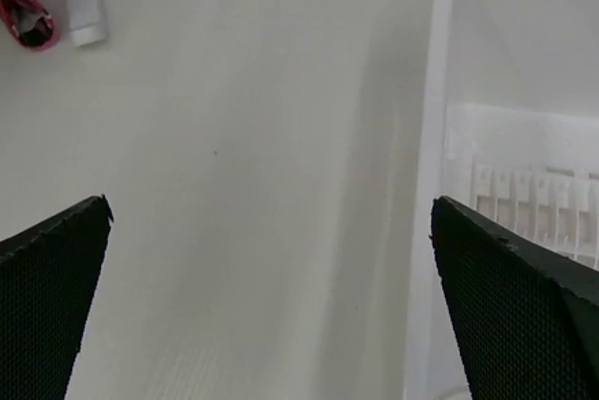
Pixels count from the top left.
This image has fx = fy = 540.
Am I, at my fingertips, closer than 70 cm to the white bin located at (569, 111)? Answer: yes
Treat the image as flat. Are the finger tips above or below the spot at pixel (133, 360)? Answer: above
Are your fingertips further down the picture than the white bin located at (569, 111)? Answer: yes
